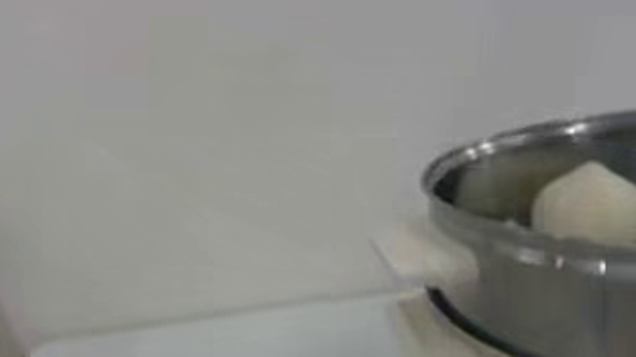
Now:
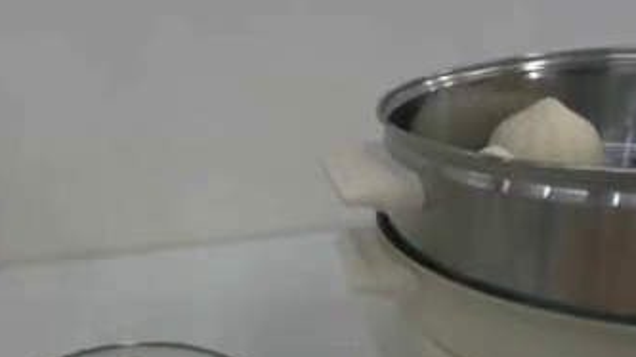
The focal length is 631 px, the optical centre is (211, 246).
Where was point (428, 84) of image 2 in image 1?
[470, 153]
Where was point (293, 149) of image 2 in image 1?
[329, 214]
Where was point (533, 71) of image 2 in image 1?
[575, 135]
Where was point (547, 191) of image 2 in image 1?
[602, 268]
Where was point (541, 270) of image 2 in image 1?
[608, 347]
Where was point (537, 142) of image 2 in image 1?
[580, 205]
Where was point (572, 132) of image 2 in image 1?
[615, 195]
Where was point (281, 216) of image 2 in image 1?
[319, 280]
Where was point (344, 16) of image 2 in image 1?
[375, 83]
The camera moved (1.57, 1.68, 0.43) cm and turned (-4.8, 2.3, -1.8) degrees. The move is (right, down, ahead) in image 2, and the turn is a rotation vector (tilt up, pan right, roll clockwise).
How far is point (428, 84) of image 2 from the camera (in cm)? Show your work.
In image 1: (470, 153)
Lens distortion: small
Without the rotation = (470, 153) rotated by (4.8, -2.3, 1.8) degrees = (448, 108)
Shift in y = 108 - 84 = 24 px
Pixels from centre = 108 - 246 = -138 px
Depth = (focal length · move down - pixels from centre · move ahead) / shift = (631 · 1.68 - (-138) · 0.43) / 24 = (1060.08 - (-59.34)) / 24 = 1119.42 / 24 = 46.6 cm
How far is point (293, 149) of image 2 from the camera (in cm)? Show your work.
In image 1: (329, 214)
Lens distortion: small
Without the rotation = (329, 214) rotated by (4.8, -2.3, 1.8) degrees = (306, 164)
Shift in y = 164 - 149 = 15 px
Pixels from centre = 164 - 246 = -82 px
Depth = (focal length · move down - pixels from centre · move ahead) / shift = (631 · 1.68 - (-82) · 0.43) / 15 = (1060.08 - (-35.26)) / 15 = 1095.34 / 15 = 73.0 cm
